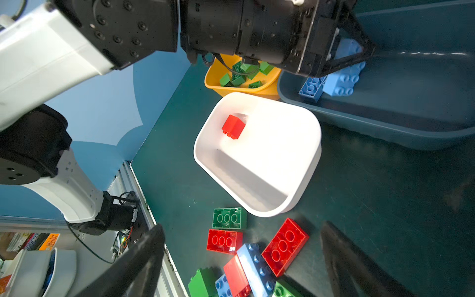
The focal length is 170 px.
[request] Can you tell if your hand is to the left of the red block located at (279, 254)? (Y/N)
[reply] Y
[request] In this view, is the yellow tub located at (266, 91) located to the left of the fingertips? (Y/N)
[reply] N
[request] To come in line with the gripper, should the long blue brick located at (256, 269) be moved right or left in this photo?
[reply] left
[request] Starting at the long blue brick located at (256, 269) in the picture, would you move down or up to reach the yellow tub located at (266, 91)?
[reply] up
